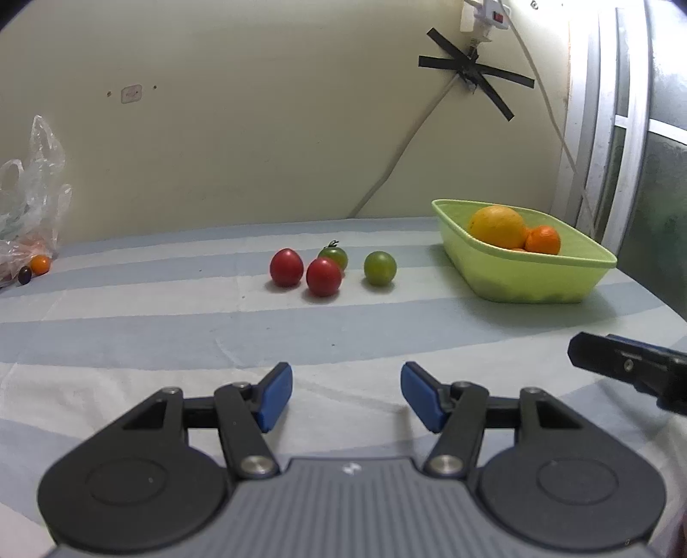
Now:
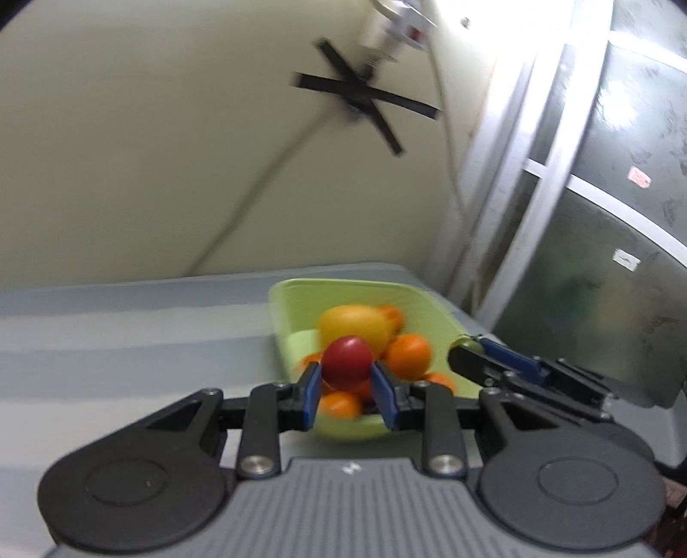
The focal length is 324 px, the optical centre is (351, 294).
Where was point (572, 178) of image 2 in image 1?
[651, 122]
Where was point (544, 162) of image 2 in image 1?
[627, 114]
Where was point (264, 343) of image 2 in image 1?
[426, 249]
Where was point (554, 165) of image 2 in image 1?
[634, 114]
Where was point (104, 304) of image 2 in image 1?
[282, 231]
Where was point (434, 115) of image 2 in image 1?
[532, 84]
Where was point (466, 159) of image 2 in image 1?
[567, 123]
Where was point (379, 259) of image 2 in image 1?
hidden
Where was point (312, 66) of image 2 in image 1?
[429, 50]
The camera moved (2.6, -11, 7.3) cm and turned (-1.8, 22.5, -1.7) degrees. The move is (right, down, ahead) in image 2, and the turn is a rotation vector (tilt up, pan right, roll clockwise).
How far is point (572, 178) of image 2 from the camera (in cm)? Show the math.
Match in image 1: (651, 122)
Lens distortion: too large to triangulate
Estimated depth ≈ 38.2 cm
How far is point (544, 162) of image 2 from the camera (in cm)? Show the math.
Match in image 1: (627, 114)
Lens distortion: too large to triangulate
Estimated depth ≈ 44.7 cm
